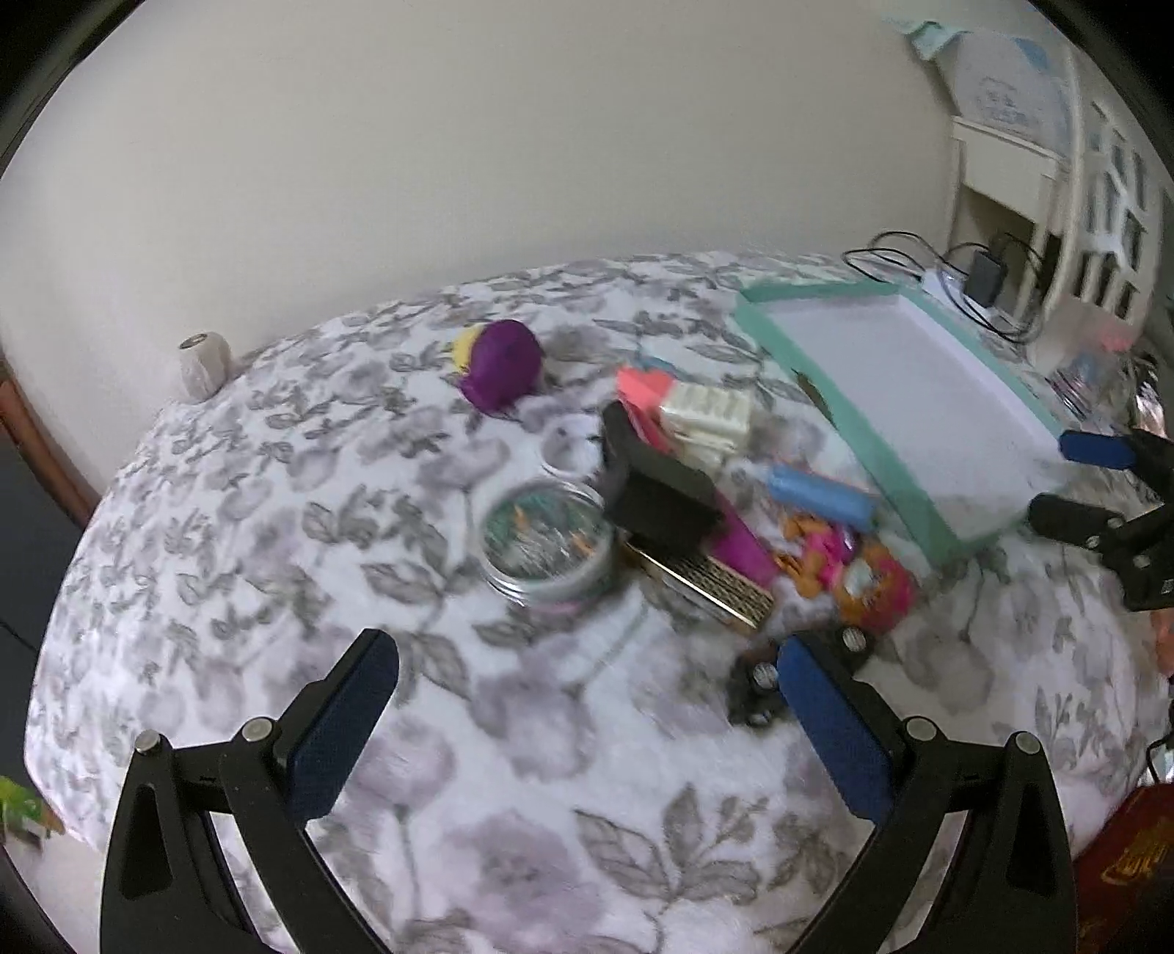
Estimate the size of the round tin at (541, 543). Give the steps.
True size ≈ 6.9 cm
Edges: (477, 532), (615, 556)
Size in pixels = √((615 − 477)² + (556 − 532)²) = 140 px
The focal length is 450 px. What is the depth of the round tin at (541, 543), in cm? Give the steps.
Depth = focal length × true size / size in pixels = 450 × 6.9 / 140 = 22.2 cm
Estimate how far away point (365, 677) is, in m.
0.089
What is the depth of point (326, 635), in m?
0.222
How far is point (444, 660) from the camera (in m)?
0.208
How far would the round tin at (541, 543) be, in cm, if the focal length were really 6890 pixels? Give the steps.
Depth = focal length × true size / size in pixels = 6890 × 6.9 / 140 = 339.6 cm
